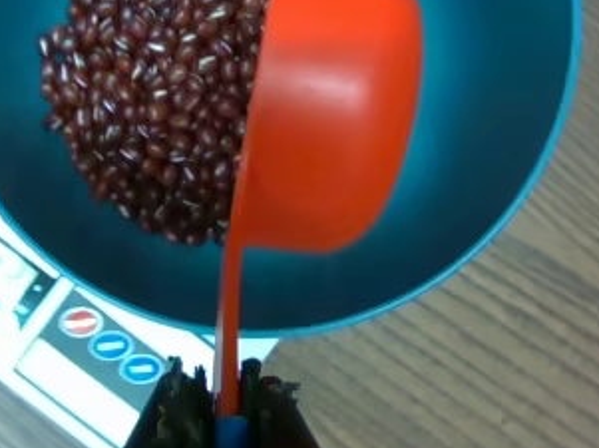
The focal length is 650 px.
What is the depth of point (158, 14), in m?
0.208
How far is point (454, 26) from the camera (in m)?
0.212
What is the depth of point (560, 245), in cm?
26.8
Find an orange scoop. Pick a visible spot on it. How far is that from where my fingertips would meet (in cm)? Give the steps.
Where the fingertips would meet: pixel (240, 409), depth ≈ 9.5 cm
Orange scoop: pixel (341, 46), depth ≈ 10.3 cm
Ahead = object depth - fingertip depth = 10.3 - 9.5 = 0.8 cm
Right of the fingertips ≈ 1.6 cm
Down from the fingertips ≈ -5.5 cm
Distance = √(ahead² + right² + down²) = √(0.8² + 1.6² + (-5.5)²) = 5.8 cm
